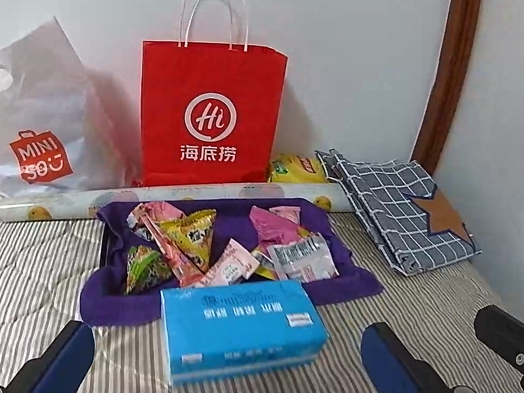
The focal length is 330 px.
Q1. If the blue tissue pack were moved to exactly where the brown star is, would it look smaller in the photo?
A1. yes

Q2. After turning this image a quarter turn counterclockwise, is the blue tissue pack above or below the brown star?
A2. below

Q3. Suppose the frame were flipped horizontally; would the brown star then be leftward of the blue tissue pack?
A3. yes

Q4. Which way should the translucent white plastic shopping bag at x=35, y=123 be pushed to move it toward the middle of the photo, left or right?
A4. right

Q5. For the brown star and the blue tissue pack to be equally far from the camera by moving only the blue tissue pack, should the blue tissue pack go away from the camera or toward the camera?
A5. away from the camera

